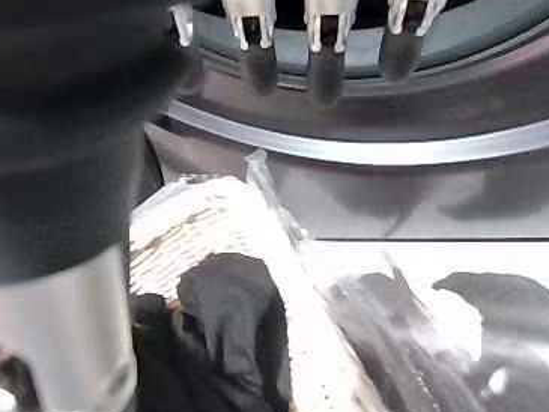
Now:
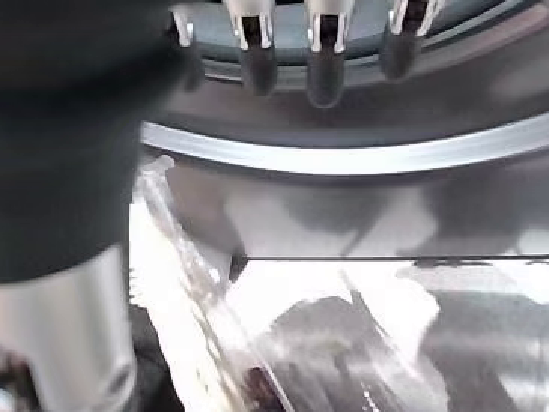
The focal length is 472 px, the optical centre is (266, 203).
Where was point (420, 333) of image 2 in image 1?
[456, 307]
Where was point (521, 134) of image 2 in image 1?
[538, 133]
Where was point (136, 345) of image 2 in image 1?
[239, 286]
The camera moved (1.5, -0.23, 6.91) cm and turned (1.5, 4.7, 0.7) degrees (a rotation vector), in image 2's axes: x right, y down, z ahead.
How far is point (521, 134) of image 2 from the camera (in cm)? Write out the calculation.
Match in image 1: (538, 133)
Lens distortion: small
Without the rotation = (538, 133) rotated by (-1.5, -4.7, -0.7) degrees = (487, 145)
Shift in x = 487 − 521 = -34 px
Pixels from centre = 487 − 266 = 221 px
Depth = (focal length × move right − pixels from centre × move ahead) / shift = (472 × 1.5 − 221 × 6.91) / (-34) = (708 − 1527.11) / (-34) = -819.11 / (-34) = 24.1 cm
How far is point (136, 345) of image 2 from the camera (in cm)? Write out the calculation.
Match in image 1: (239, 286)
Lens distortion: small
Without the rotation = (239, 286) rotated by (-1.5, -4.7, -0.7) degrees = (201, 300)
Shift in x = 201 − 136 = 65 px
Pixels from centre = 201 − 266 = -65 px
Depth = (focal length × move right − pixels from centre × move ahead) / shift = (472 × 1.5 − (-65) × 6.91) / 65 = (708 − (-449.15)) / 65 = 1157.15 / 65 = 17.8 cm
